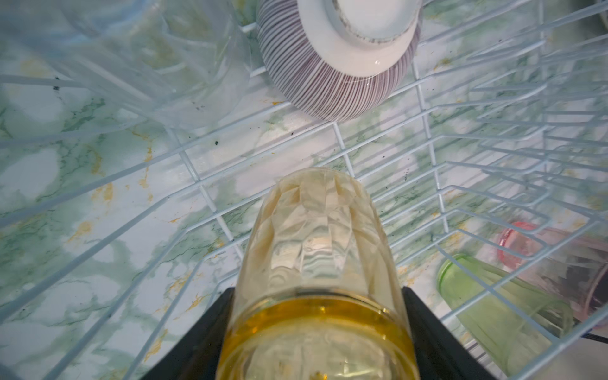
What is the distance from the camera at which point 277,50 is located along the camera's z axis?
0.13 m

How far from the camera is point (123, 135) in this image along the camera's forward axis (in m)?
0.16

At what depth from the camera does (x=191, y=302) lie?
196mm

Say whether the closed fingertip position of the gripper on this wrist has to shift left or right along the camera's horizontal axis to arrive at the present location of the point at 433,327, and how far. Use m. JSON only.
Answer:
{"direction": "right", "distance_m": 0.039}

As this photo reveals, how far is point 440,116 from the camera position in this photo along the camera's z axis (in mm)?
223

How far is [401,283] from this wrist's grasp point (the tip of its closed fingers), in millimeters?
208

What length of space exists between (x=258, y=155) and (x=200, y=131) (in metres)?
0.05

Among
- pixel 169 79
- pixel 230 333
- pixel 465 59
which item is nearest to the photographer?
pixel 230 333

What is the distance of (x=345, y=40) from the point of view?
110 mm

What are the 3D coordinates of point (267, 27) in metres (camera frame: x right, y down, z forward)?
(-0.029, -0.081, 0.125)

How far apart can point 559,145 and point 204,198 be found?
1.401ft

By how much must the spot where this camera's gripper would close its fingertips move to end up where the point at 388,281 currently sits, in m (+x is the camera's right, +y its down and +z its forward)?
(0.026, -0.016, -0.019)

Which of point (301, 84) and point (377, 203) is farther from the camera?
point (377, 203)

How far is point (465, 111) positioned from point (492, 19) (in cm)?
8.7

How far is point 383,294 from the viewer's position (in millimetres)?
68

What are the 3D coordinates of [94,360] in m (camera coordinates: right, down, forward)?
(-0.192, 0.148, 0.184)

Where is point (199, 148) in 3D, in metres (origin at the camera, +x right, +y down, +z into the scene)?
(-0.094, -0.021, 0.171)

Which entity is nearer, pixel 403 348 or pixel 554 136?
pixel 403 348

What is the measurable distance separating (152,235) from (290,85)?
160 millimetres

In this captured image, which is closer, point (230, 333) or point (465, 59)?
point (230, 333)

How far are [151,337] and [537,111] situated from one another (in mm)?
468

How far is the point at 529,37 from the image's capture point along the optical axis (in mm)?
232

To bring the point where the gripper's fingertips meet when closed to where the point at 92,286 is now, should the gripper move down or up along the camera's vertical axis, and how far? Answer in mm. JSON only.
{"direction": "down", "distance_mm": 32}

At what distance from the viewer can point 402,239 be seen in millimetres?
245

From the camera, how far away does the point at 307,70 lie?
4.83 inches

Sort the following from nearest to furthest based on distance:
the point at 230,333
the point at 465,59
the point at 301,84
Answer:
1. the point at 230,333
2. the point at 301,84
3. the point at 465,59

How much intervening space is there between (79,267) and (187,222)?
0.272ft
